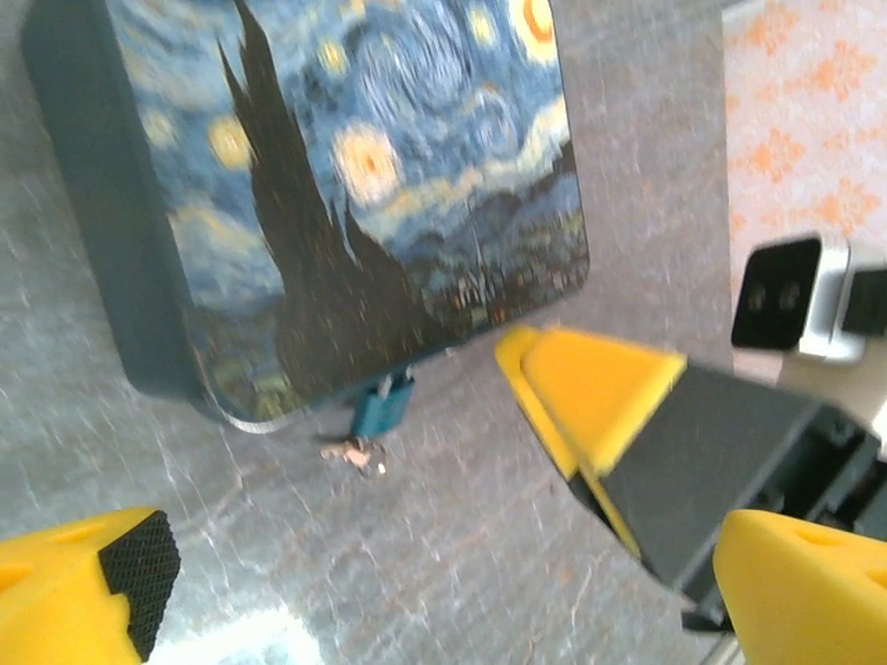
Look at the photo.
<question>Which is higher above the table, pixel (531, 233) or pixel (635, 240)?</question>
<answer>pixel (531, 233)</answer>
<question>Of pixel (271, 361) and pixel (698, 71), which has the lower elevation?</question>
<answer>pixel (698, 71)</answer>
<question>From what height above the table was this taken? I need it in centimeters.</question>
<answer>19.8</answer>
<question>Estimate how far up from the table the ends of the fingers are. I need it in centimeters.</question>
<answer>13.2</answer>
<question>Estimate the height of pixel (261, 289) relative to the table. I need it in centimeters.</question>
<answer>7.5</answer>
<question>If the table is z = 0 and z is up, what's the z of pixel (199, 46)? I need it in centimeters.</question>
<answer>7.6</answer>
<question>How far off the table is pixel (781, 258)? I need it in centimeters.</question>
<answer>14.6</answer>
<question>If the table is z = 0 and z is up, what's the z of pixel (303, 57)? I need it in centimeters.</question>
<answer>7.6</answer>
